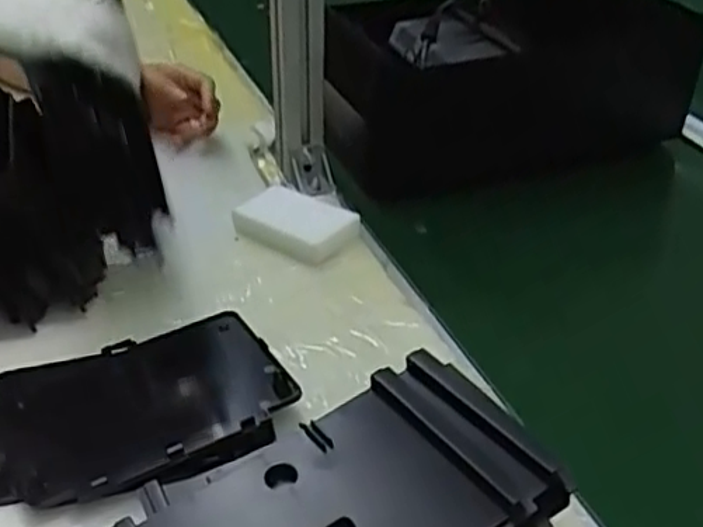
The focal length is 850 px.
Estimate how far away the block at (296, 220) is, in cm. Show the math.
Edge pixels: (244, 202), (346, 246)
Physical span ≈ 10.0 cm
Span in pixels = √((346 - 244)² + (246 - 202)²) = 111 px
Depth = focal length × physical span / span in pixels = 850 × 10.0 / 111 = 76.6 cm
